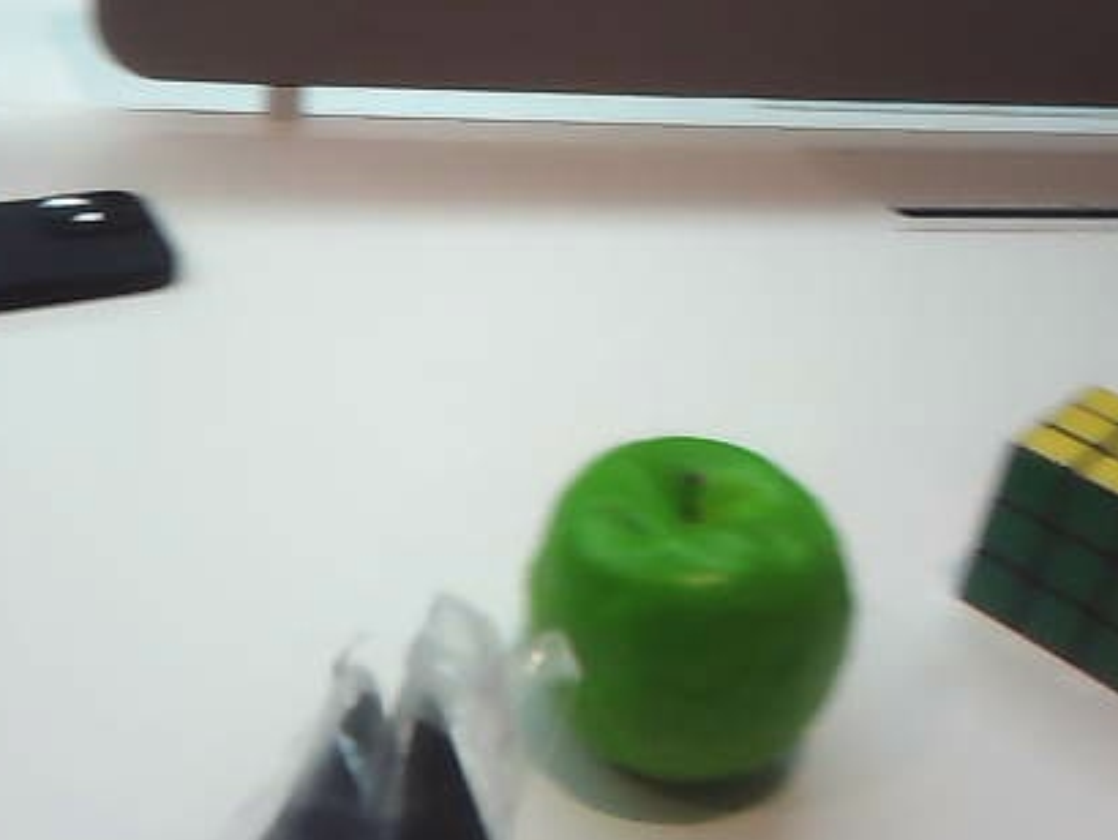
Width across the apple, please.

I'd put it at 0.073 metres.

